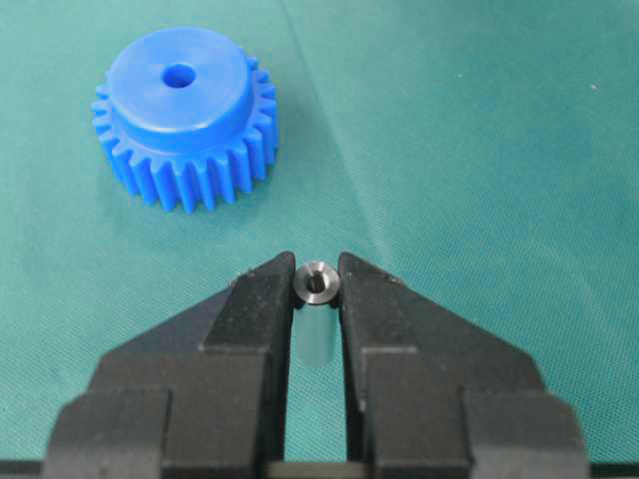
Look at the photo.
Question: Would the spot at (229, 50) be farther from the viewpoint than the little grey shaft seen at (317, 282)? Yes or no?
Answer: yes

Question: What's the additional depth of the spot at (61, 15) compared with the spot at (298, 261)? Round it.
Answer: Depth difference is 7 cm.

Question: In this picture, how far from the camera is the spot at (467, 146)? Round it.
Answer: The depth is 31 cm.

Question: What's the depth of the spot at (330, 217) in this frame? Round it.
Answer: Approximately 29 cm.

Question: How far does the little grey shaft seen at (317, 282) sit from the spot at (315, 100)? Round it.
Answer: I'd say 20 cm.

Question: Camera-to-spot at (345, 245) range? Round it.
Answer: Maybe 28 cm.

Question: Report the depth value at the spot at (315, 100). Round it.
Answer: 32 cm.

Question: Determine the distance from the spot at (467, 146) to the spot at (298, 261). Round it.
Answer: ~10 cm

